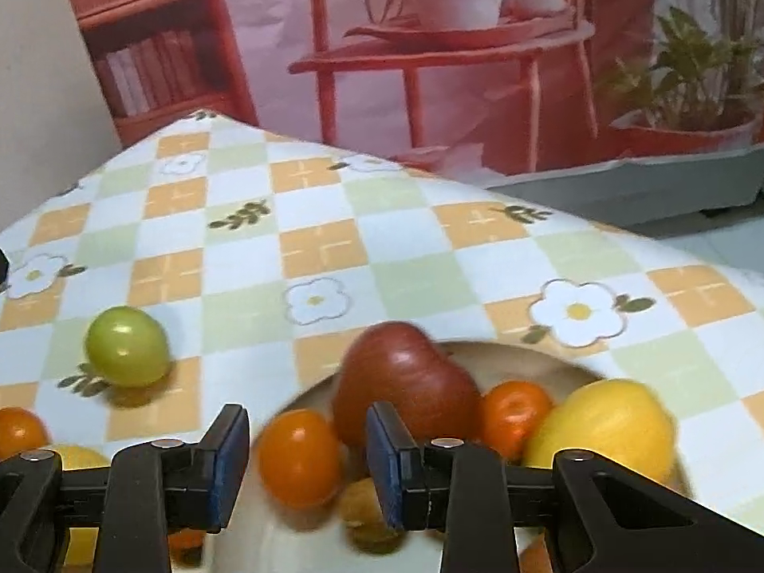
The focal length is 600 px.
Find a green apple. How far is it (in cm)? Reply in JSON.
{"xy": [127, 347], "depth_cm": 30.8}
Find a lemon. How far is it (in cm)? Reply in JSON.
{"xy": [620, 419], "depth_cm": 19.1}
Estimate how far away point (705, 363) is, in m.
0.26
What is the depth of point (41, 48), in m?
1.03
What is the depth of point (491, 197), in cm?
42.5
